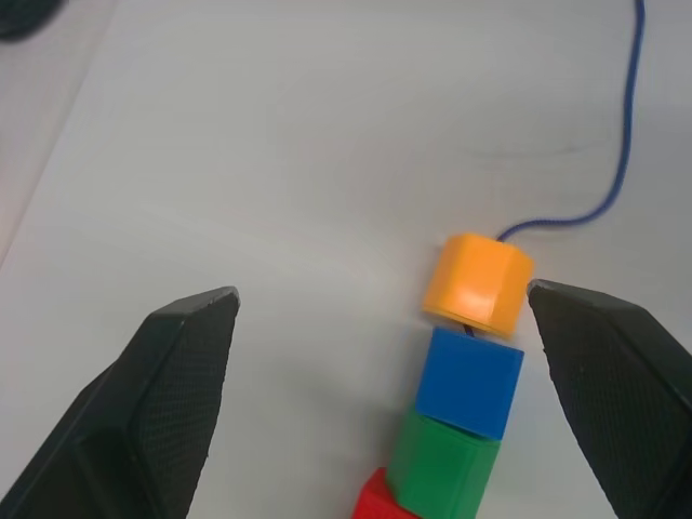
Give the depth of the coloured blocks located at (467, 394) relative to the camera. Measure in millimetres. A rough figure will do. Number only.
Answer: 159
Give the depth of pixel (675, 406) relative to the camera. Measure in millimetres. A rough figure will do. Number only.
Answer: 59
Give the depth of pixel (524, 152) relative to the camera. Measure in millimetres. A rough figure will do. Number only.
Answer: 202
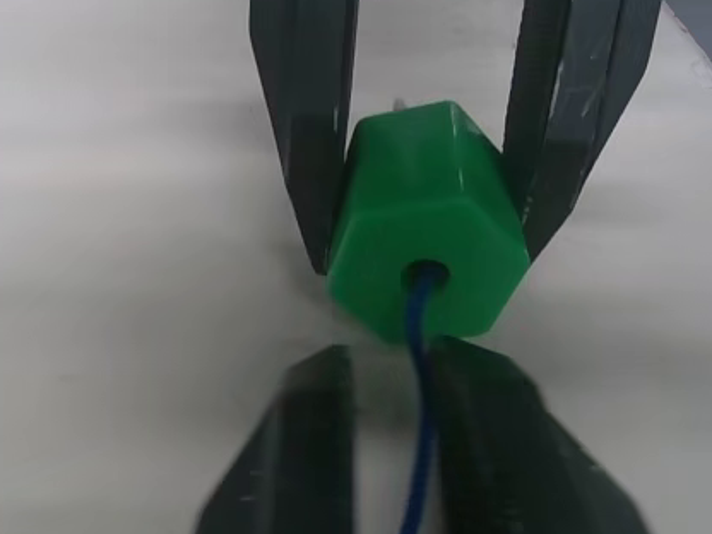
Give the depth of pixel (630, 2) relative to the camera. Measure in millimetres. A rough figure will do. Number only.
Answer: 93
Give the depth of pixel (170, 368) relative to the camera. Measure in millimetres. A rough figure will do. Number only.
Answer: 110
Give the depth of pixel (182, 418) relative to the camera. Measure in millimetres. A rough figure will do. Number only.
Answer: 104
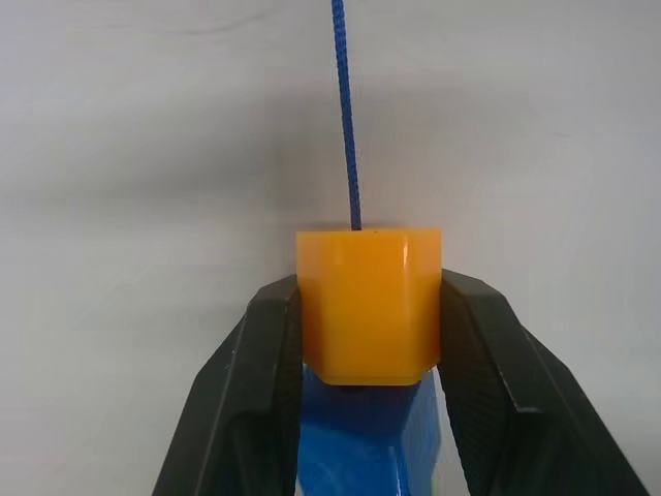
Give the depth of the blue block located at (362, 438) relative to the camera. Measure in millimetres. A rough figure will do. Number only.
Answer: 82
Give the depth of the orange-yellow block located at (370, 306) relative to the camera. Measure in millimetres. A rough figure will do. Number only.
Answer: 81
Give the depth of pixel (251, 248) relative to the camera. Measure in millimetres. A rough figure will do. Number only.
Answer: 121
